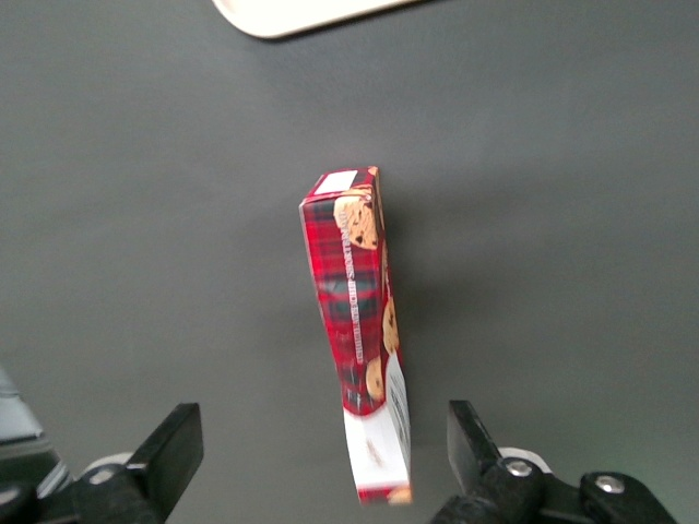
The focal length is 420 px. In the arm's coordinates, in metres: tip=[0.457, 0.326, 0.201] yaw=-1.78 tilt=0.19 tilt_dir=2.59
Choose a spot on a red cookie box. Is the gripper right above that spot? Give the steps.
Red cookie box: at (341, 210)
Spot straight below the gripper: (338, 316)
Gap right in the picture ≈ 0.003 m
Gap up in the picture ≈ 0.060 m
Picture right, in the arm's axes = (cos(yaw), sin(yaw)) = (cos(-1.78), sin(-1.78)) = (-0.208, -0.978)
Picture up, in the arm's axes = (-sin(yaw), cos(yaw)) = (0.978, -0.208)
Move = gap right × picture right + gap up × picture up = 0.003 × (-0.208, -0.978) + 0.060 × (0.978, -0.208) = (0.058, -0.015) m
New position = tip + move = (0.457, 0.326) + (0.058, -0.015) = (0.515, 0.311) m
Distance to move = √(0.058² + (-0.015)²) = 0.060 m
Lined up (within 0.02 m)? 0.060 ≥ 0.02, so no
